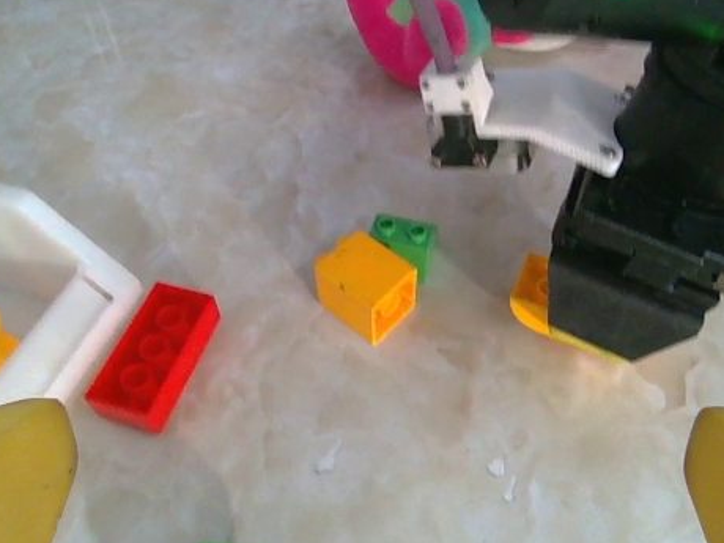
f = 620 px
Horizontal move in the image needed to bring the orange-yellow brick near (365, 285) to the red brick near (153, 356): left.
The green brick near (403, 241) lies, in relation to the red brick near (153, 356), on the right side of it in the image.
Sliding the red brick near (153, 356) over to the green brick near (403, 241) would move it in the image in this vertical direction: up.
